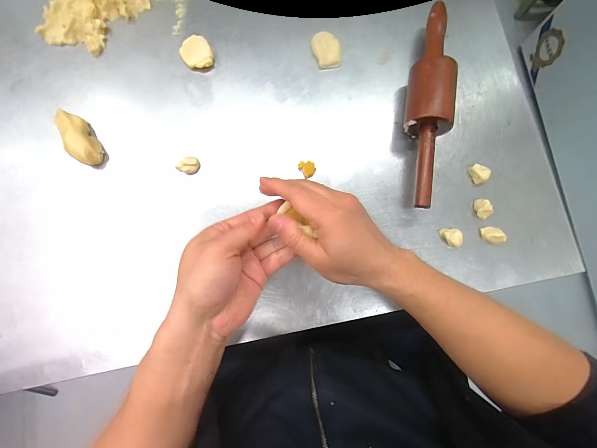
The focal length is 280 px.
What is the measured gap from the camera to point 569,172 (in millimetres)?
1476

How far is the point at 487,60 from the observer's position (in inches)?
17.03

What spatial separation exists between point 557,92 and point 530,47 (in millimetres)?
251

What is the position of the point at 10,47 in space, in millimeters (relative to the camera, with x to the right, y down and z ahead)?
(-457, -280, 444)

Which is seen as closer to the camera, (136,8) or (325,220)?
(325,220)

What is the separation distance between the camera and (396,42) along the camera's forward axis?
0.439 metres

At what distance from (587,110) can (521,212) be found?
135.6 centimetres

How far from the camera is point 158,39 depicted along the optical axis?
17.54 inches

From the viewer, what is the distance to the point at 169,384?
0.819 ft

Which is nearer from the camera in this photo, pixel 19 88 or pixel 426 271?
pixel 426 271

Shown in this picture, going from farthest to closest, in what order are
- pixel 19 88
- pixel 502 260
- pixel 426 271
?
pixel 19 88 → pixel 502 260 → pixel 426 271

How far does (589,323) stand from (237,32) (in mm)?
1916

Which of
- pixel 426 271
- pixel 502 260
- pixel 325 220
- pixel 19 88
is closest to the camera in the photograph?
pixel 325 220

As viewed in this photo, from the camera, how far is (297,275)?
0.390 meters

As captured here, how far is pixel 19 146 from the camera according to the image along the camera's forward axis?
0.431m

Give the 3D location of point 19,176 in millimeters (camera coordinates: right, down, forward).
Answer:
(-418, -71, 418)

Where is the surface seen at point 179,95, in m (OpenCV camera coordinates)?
(-0.186, -0.200, 0.436)

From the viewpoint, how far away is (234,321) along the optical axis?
26.7cm

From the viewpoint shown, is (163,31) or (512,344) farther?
(163,31)

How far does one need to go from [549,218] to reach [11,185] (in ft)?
2.582

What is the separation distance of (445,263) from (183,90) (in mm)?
468

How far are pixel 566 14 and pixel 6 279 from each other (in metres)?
1.927

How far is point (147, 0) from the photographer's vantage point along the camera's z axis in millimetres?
455
